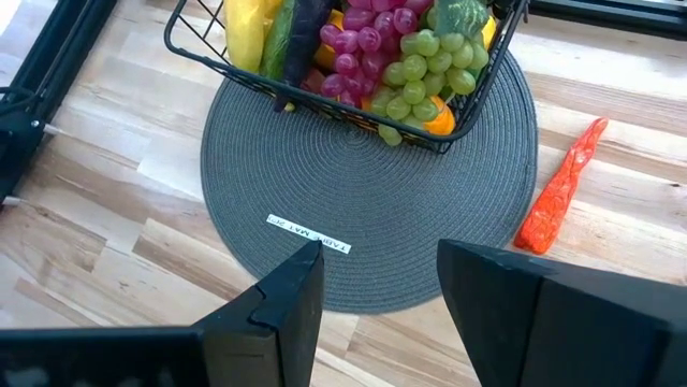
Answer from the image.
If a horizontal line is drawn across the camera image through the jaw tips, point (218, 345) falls below it.
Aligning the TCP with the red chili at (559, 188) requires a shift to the right.
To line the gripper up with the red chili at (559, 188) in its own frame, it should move 178 millimetres right and 50 millimetres down.
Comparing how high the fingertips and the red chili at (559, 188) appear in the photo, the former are lower.
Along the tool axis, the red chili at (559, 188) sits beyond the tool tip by 199 millimetres.
